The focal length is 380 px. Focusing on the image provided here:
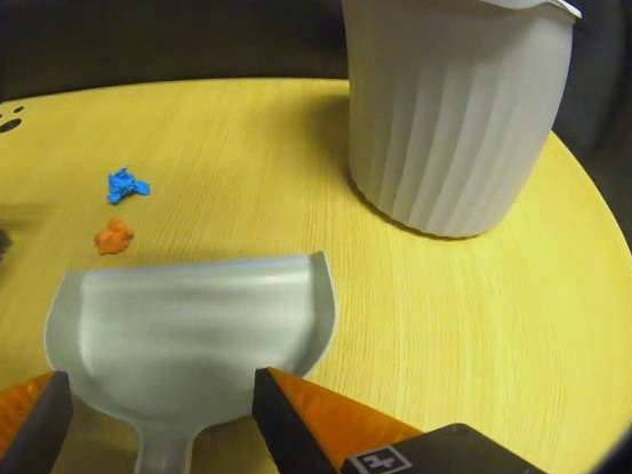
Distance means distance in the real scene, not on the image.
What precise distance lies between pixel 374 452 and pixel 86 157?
47.5 cm

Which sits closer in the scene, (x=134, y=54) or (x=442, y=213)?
(x=442, y=213)

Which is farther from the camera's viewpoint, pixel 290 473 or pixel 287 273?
pixel 287 273

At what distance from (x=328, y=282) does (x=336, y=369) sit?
69mm

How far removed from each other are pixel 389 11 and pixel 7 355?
0.415m

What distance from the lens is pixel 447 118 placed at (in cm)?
24.4

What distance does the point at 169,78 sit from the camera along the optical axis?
1.764 ft

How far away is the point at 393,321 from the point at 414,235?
9.9 centimetres

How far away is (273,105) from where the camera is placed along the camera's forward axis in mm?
493

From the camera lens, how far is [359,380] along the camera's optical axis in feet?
0.775

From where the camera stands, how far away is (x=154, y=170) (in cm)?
37.5

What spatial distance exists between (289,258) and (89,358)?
172mm

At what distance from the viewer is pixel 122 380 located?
20.3 cm

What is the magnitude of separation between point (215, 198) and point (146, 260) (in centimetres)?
10.3

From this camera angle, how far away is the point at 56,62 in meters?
0.454

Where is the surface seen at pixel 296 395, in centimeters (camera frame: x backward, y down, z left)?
(-13.0, 6.8, 0.2)

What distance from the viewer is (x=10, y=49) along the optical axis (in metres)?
0.398

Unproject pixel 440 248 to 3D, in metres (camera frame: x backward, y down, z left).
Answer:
(-0.326, 0.012, -0.118)

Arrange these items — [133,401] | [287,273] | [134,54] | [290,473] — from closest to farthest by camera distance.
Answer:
[290,473] < [133,401] < [287,273] < [134,54]

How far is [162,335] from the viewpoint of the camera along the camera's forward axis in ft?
0.765

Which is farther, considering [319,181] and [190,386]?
[319,181]

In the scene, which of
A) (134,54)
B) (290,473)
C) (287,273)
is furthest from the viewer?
(134,54)

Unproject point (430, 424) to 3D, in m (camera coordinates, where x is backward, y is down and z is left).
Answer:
(-0.217, 0.140, -0.096)
